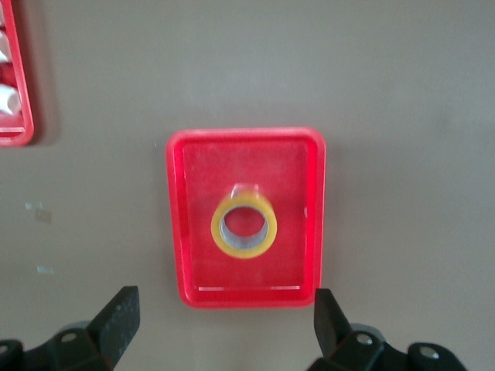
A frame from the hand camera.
With a tolerance of 4 cm, is the gripper pointed at the tape @ (237,246)?
no
How far does the camera sit from the tape @ (237,246) in centimeters?
51.9 cm
